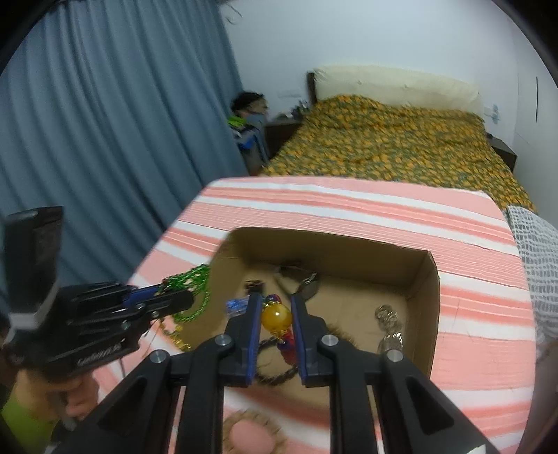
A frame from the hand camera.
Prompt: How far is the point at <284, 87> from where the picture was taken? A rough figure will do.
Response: Estimated at 74 in.

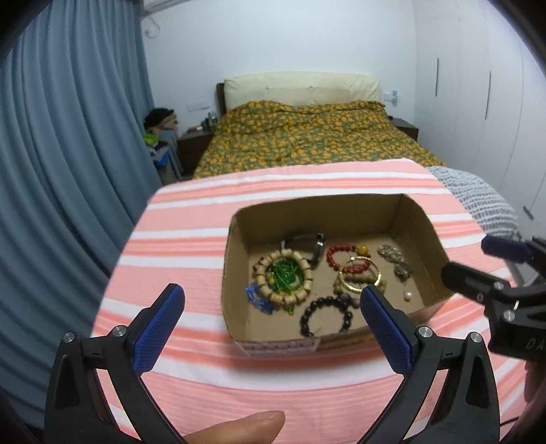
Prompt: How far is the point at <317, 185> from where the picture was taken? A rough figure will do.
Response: Estimated at 20 in.

